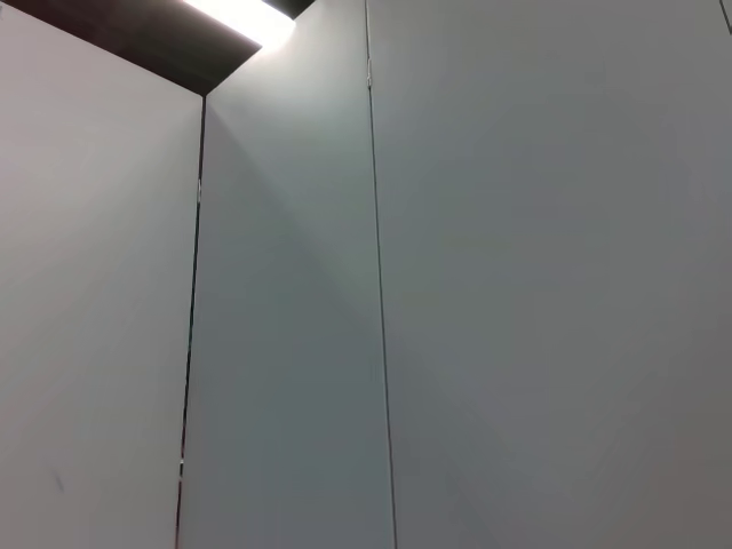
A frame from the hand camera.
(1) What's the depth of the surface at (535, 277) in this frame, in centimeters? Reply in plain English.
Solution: Roughly 60.6 cm from the viewpoint.
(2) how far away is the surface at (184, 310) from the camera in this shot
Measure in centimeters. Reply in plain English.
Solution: Depth: 103.8 cm.
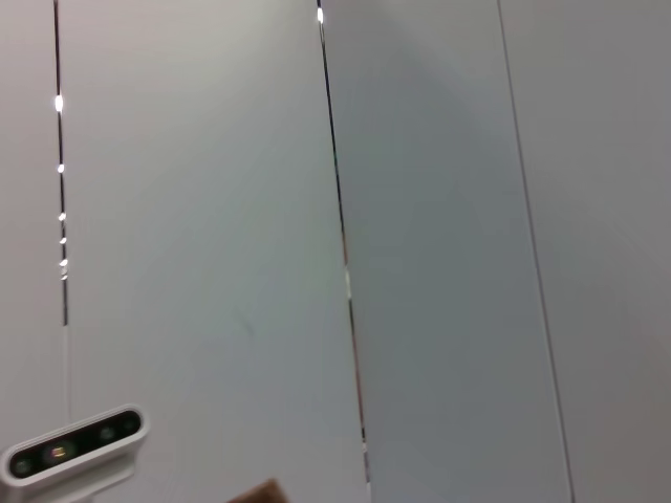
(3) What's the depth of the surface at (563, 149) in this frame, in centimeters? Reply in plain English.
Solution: Roughly 58.6 cm from the viewpoint.
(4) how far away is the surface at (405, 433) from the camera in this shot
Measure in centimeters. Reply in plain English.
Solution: Depth: 86.1 cm.
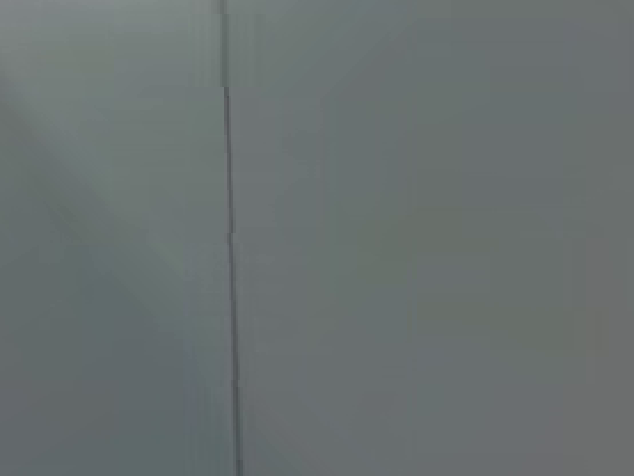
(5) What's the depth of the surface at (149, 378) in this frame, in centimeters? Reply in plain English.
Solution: Roughly 80.6 cm from the viewpoint.
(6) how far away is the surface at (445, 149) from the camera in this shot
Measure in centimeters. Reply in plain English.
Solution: Depth: 69.0 cm.
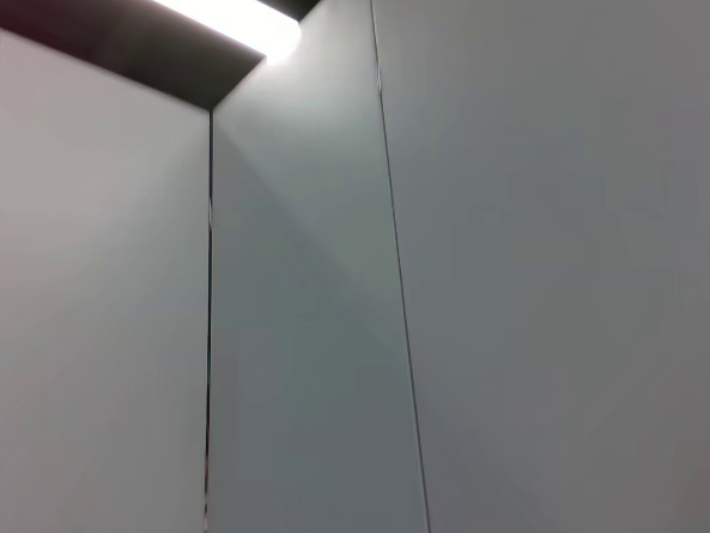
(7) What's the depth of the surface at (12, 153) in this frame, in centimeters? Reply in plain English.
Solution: Roughly 96.1 cm from the viewpoint.
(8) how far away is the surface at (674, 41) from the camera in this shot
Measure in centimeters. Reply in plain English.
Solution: Depth: 55.6 cm.
